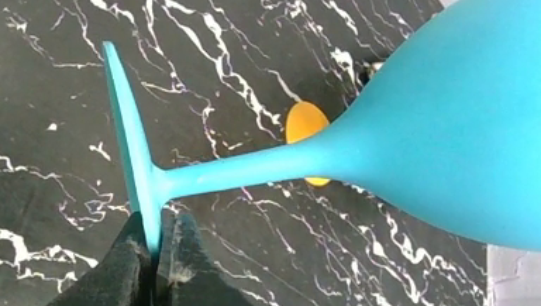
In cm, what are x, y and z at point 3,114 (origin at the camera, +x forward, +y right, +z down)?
(31.6, -14.5, -2.1)

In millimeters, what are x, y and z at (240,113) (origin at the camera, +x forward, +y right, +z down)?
(478, -25, -31)

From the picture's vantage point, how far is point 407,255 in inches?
25.36

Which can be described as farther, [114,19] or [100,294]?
[114,19]

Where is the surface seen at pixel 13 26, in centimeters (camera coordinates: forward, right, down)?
(33.3, -14.7, -7.3)

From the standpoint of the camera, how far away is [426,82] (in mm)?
153

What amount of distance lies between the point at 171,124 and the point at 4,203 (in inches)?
5.50

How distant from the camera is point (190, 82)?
442mm

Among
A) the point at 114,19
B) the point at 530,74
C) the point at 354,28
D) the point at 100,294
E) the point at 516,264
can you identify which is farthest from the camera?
the point at 516,264

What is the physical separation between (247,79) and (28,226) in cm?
23.4

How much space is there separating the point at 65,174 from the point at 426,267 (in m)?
0.447

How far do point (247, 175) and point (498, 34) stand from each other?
0.067 meters

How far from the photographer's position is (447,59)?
153 millimetres

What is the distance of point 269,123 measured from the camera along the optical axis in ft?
1.662

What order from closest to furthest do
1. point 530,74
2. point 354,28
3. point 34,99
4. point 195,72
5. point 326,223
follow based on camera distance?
point 530,74 → point 34,99 → point 195,72 → point 326,223 → point 354,28

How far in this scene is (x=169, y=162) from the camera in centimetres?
40.7

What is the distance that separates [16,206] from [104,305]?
9.96 inches

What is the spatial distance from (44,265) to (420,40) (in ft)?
0.783

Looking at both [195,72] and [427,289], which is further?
[427,289]

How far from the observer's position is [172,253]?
0.110 m

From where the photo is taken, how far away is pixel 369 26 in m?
0.695

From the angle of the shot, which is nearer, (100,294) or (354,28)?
(100,294)

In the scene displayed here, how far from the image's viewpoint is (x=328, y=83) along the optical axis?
0.597m
